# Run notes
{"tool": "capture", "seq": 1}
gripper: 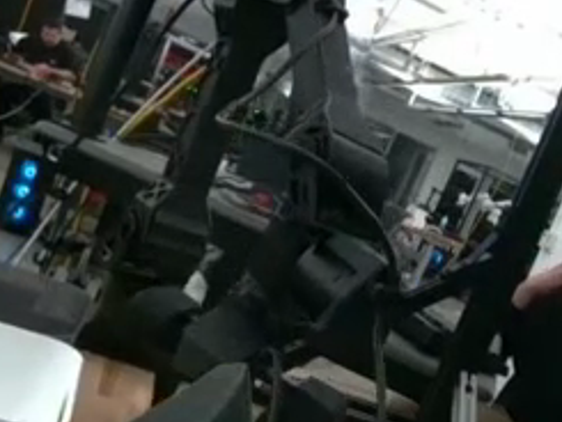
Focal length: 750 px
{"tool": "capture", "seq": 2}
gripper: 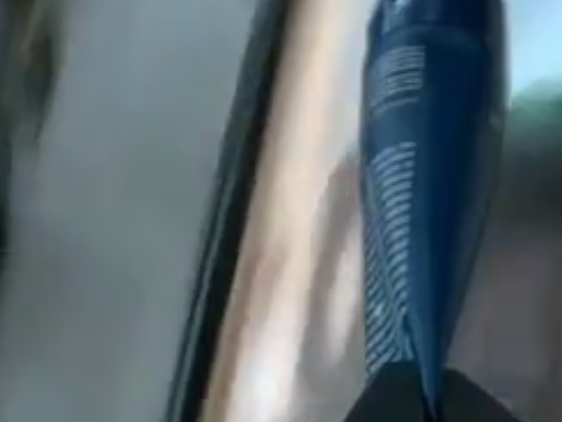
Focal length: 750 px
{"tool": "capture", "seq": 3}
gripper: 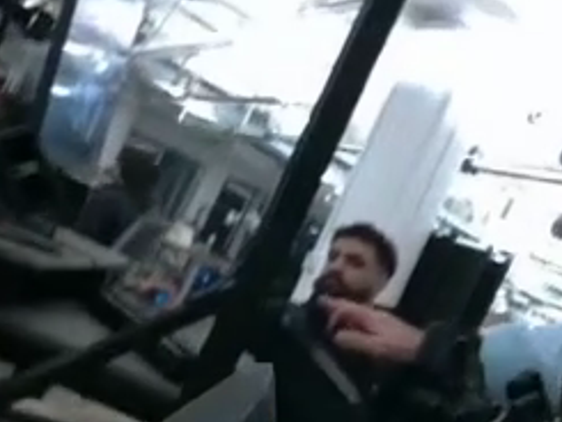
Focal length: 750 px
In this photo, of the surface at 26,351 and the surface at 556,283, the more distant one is the surface at 556,283.
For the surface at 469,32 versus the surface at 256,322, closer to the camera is the surface at 256,322.
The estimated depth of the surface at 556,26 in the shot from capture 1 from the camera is 4.31 metres.
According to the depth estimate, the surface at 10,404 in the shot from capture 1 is 0.46 metres from the camera.
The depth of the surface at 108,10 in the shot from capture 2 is 2.32 metres.
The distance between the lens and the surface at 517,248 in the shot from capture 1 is 0.77 metres.
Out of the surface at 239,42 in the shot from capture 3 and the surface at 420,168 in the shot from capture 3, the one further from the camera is the surface at 239,42 in the shot from capture 3.
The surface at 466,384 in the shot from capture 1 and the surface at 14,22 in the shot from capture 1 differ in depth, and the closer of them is the surface at 466,384 in the shot from capture 1.
